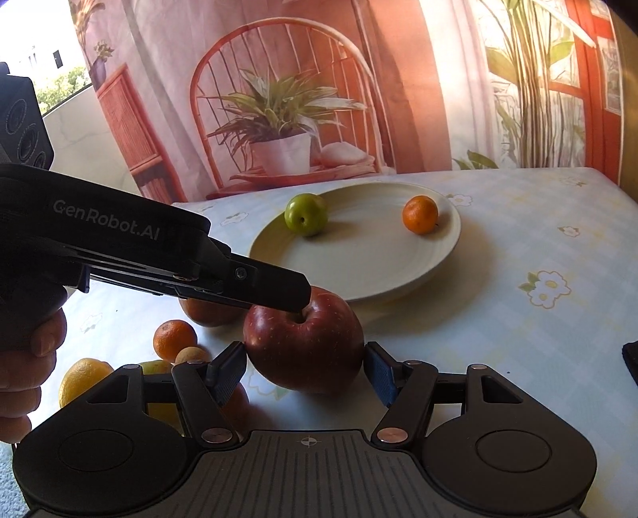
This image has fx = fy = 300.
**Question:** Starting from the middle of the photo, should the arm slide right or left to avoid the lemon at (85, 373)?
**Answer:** Right

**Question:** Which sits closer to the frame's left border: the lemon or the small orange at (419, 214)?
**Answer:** The lemon

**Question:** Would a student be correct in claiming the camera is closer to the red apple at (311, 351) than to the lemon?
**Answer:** Yes

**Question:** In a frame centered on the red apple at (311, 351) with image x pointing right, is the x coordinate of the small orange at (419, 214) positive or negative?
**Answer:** Positive

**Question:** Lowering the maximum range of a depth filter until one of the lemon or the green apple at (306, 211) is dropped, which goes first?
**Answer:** The green apple

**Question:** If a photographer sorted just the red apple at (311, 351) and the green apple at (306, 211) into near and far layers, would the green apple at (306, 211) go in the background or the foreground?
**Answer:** The background

